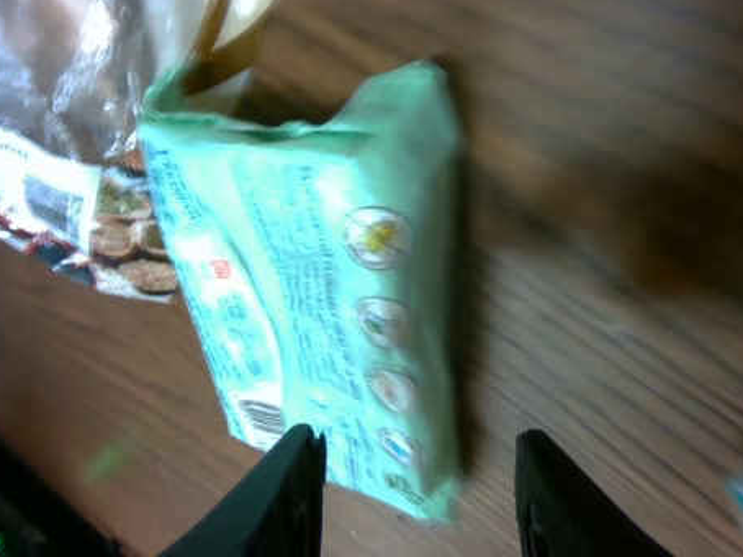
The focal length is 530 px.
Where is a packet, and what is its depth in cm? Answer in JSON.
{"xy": [303, 207], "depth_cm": 9.6}
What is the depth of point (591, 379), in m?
0.12
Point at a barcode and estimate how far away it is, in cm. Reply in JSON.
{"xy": [56, 205], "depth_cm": 14.3}
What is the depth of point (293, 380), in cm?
13.1
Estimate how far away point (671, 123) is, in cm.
9.1
